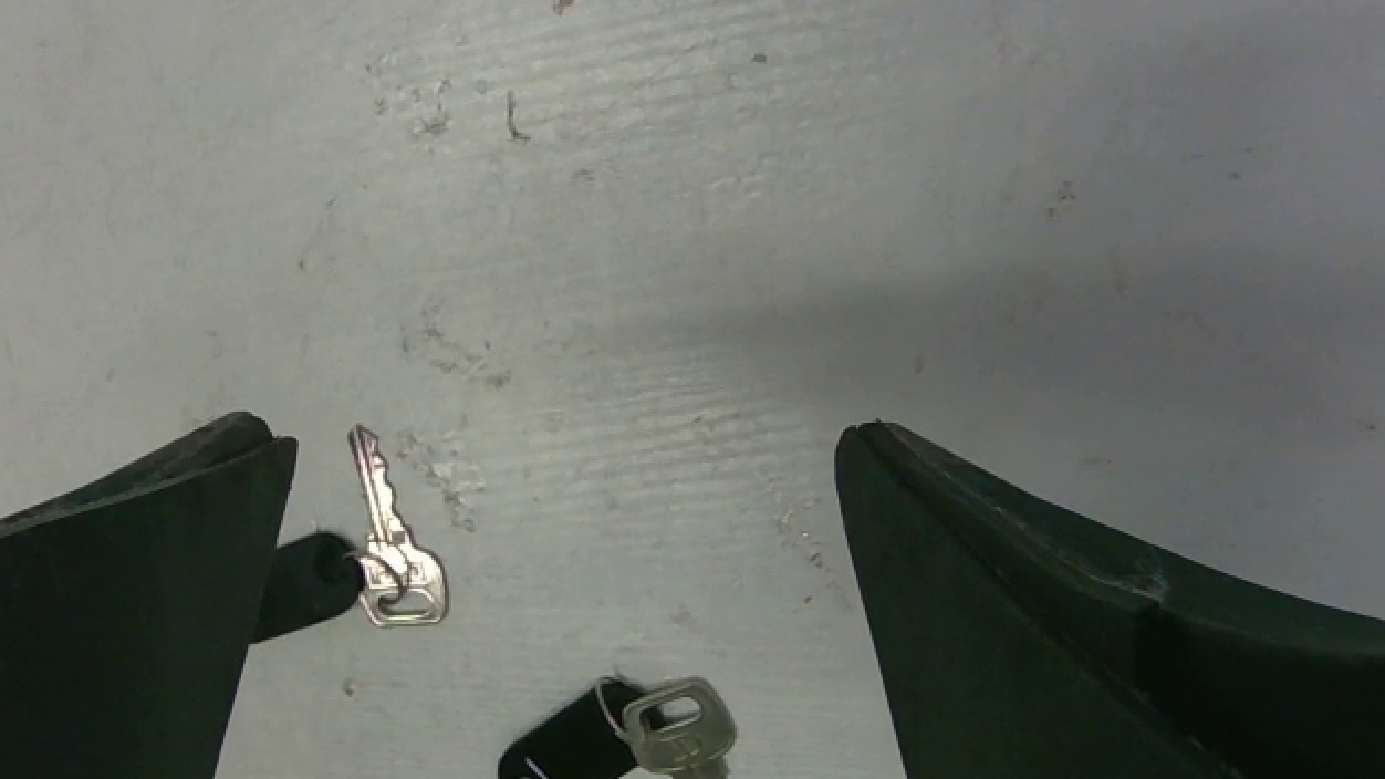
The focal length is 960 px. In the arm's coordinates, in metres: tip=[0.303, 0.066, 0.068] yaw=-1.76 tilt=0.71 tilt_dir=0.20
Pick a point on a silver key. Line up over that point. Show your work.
Silver key: pixel (684, 744)
Spot straight below the gripper: (655, 331)
Offset right in the image ≈ 0.010 m
Offset up in the image ≈ -0.100 m
Image right, in the arm's axes = (cos(yaw), sin(yaw)) = (cos(-1.76), sin(-1.76)) = (-0.188, -0.982)
Image up, in the arm's axes = (-sin(yaw), cos(yaw)) = (0.982, -0.188)
Move = offset right * image right + offset up * image up = 0.010 * (-0.188, -0.982) + (-0.100) * (0.982, -0.188) = (-0.100, 0.009) m
Target = tip + move = (0.303, 0.066) + (-0.100, 0.009) = (0.203, 0.075) m
Distance to move = sqrt((-0.100)^2 + 0.009^2) = 0.100 m
Already lined up (within 0.02 m)? 0.100 >= 0.02, so no
